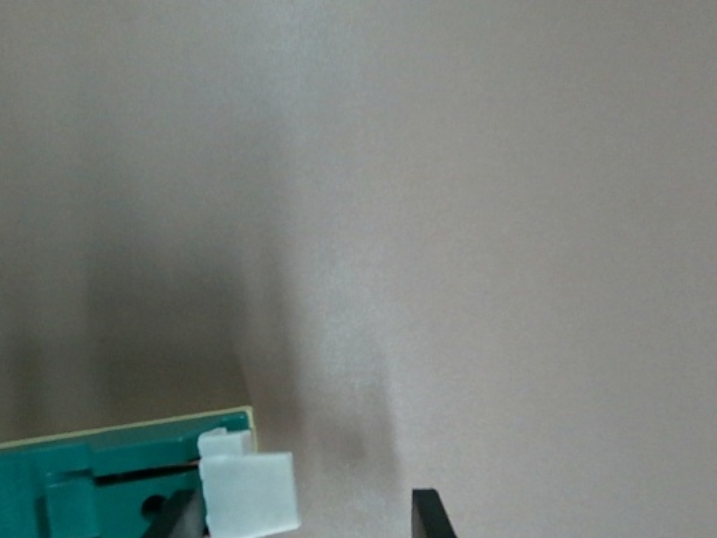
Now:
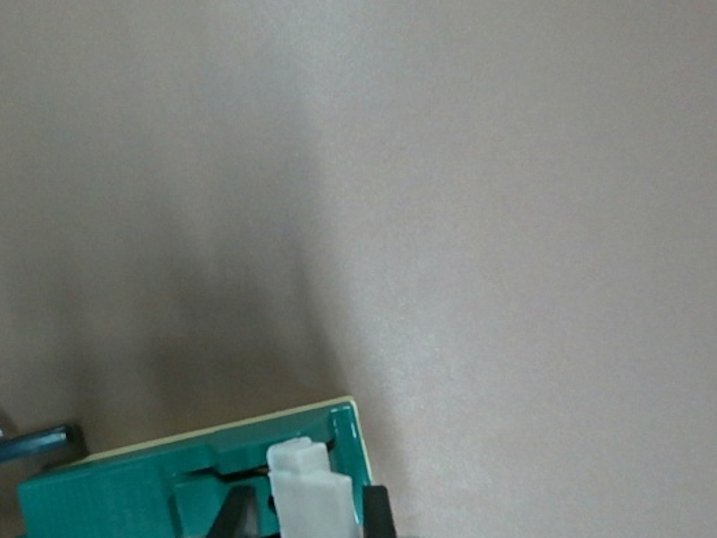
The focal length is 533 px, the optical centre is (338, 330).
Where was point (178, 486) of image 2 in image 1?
[52, 486]
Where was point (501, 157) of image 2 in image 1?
[417, 183]
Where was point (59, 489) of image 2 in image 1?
out of view
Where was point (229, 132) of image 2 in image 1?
[148, 128]
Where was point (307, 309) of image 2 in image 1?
[212, 315]
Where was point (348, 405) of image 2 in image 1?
[243, 415]
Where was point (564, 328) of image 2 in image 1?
[465, 355]
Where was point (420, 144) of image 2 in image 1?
[340, 162]
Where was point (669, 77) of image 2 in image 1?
[580, 126]
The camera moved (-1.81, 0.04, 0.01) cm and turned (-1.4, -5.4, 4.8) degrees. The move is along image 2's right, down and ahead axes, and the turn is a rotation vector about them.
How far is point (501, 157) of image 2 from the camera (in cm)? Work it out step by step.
In image 1: (417, 183)
Lens distortion: small
Corrected for the turn = (417, 183) rotated by (1.4, 5.4, -4.8) degrees = (456, 158)
Disparity in x = 456 - 501 = -45 px
Pixels from centre = 456 - 338 = 118 px
Depth = (focal length * move right - pixels from centre * move ahead) / disparity = (533 * (-1.81) - 118 * 0.01) / (-45) = (-964.73 - 1.18) / (-45) = -965.91 / (-45) = 21.5 cm
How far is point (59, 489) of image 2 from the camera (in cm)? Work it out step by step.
In image 1: out of view, so can't triangulate
Depth by eye ~ 17.9 cm
